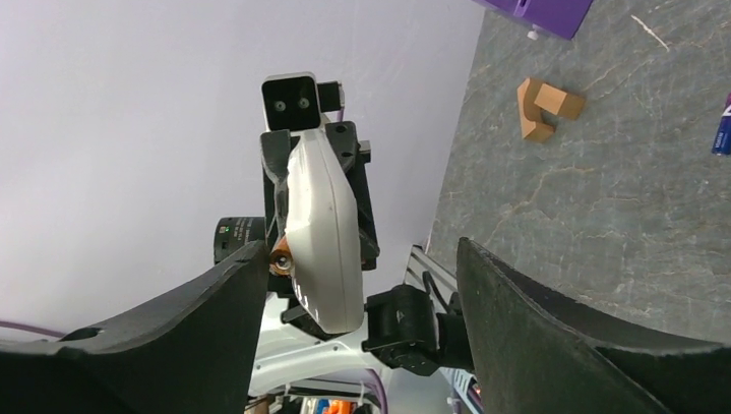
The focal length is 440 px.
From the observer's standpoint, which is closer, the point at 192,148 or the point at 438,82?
the point at 192,148

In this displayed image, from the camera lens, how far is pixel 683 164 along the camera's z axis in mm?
336

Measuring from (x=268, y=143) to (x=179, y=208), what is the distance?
50.2 cm

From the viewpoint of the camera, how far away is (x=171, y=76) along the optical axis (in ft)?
2.297

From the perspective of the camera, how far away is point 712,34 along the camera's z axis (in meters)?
0.333

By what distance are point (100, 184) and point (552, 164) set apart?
2.214ft

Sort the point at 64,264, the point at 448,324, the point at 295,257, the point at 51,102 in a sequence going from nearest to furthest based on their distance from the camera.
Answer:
1. the point at 295,257
2. the point at 448,324
3. the point at 51,102
4. the point at 64,264

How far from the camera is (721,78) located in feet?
1.048

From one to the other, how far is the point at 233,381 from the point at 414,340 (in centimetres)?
37.4

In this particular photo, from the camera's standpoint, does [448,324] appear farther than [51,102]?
No

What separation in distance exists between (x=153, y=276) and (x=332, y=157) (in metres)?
0.687

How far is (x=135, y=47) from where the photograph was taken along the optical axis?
682mm

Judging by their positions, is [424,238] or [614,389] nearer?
[614,389]

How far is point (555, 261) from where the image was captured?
453 mm

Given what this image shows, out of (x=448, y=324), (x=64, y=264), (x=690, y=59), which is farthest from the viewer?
(x=64, y=264)

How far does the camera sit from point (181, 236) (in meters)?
0.746

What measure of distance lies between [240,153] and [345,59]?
0.241m

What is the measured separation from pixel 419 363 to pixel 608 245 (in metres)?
0.226

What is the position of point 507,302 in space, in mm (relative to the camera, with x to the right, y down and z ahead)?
(31, 21, 96)

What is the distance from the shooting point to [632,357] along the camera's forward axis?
2.03 inches

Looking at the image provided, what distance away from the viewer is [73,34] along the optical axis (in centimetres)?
66.2

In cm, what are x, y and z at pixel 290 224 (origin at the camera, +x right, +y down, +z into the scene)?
(-2.3, 0.5, 13.5)

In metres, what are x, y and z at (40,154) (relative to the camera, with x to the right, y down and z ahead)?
(-0.510, -0.083, 0.681)
